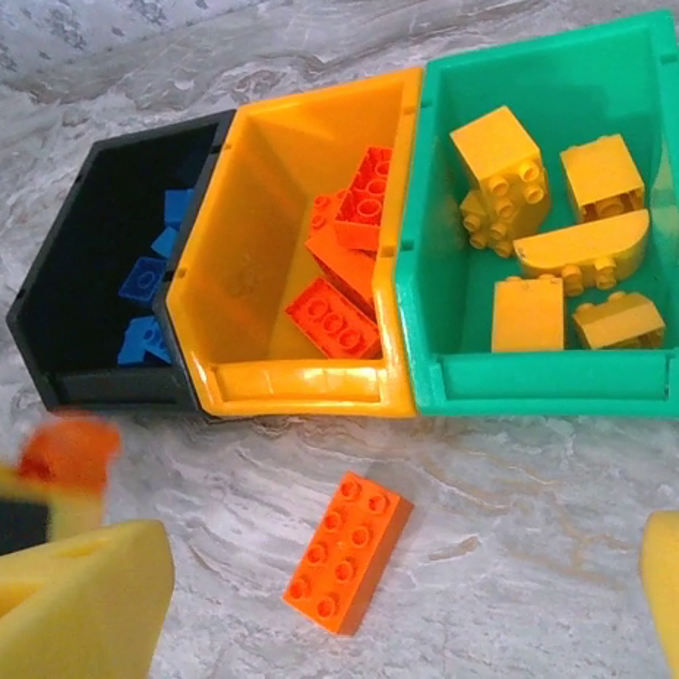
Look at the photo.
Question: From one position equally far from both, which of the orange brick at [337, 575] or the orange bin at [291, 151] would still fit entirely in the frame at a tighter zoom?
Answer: The orange brick

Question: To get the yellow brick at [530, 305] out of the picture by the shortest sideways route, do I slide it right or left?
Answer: Right

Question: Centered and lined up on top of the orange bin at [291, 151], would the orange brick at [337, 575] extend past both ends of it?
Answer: No

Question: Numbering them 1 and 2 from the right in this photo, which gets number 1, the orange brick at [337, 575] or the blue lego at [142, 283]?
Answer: The orange brick

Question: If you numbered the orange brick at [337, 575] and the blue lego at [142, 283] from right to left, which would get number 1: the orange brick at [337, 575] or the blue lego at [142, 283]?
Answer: The orange brick

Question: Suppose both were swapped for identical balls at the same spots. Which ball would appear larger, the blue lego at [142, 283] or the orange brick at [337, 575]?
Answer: The orange brick

